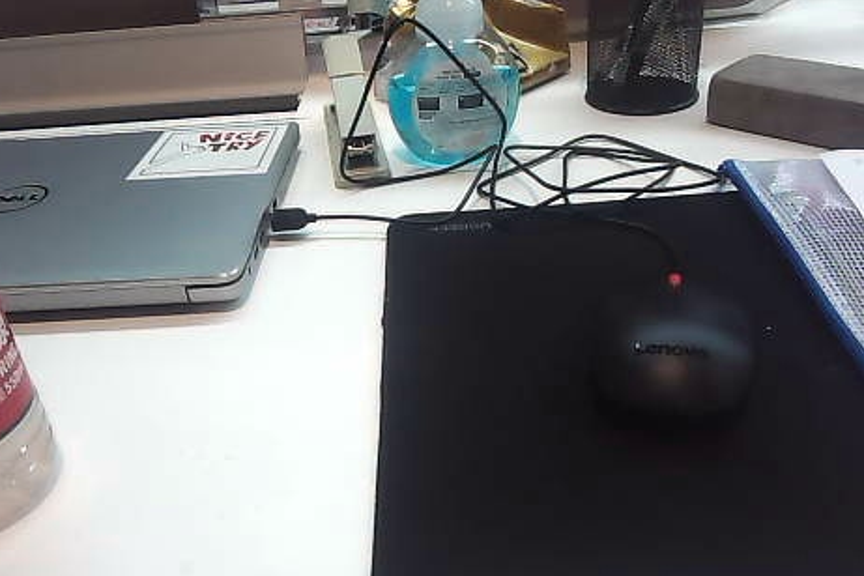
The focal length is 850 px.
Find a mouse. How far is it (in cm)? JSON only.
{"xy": [674, 346], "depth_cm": 32.2}
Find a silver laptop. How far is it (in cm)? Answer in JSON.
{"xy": [137, 217], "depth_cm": 48.6}
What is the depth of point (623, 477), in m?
0.304
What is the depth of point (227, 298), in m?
0.427
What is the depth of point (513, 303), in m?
0.408
